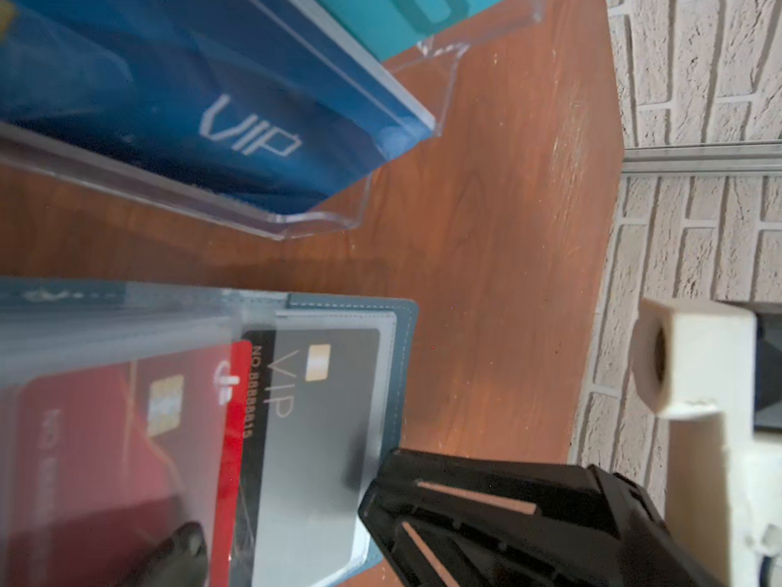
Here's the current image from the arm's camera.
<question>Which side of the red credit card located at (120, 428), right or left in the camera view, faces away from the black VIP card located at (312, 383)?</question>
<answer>left</answer>
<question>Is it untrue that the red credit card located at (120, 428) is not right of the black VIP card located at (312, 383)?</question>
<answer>no</answer>
